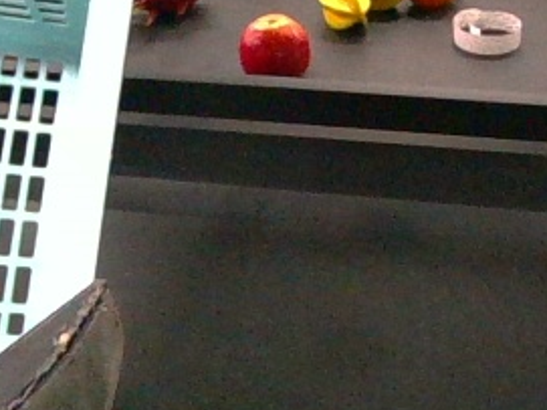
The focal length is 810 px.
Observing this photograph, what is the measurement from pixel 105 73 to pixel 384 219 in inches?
20.65

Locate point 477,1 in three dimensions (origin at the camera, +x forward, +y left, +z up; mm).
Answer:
(1240, -326, 327)

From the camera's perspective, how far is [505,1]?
123.1 cm

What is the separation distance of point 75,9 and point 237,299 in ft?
1.20

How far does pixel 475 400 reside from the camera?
62.4 centimetres

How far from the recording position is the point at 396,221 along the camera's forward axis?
807 millimetres

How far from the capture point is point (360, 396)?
64.1cm

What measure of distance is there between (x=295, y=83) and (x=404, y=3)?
41.8 cm

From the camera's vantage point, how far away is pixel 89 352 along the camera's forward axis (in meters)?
0.09

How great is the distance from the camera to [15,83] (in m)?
0.49

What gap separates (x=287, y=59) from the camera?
3.479 ft

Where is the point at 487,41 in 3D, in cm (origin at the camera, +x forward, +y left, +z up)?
(109.7, -30.2, 23.1)

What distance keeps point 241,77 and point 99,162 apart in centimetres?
64.0

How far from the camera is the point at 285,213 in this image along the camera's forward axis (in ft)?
2.74

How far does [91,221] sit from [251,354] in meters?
0.39

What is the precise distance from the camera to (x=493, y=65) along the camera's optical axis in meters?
1.06

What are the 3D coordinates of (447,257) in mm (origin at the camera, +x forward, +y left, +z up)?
(756, -164, -49)
